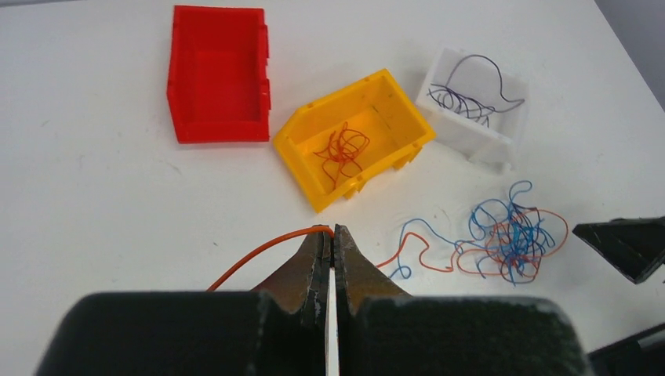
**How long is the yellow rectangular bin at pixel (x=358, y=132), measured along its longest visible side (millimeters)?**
182

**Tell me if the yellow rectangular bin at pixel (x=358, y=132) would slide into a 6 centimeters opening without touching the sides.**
no

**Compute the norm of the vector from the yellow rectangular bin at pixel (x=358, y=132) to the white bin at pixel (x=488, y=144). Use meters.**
0.183

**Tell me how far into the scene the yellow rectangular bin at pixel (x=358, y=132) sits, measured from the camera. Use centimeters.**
50.7

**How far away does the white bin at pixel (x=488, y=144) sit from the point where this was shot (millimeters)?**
474

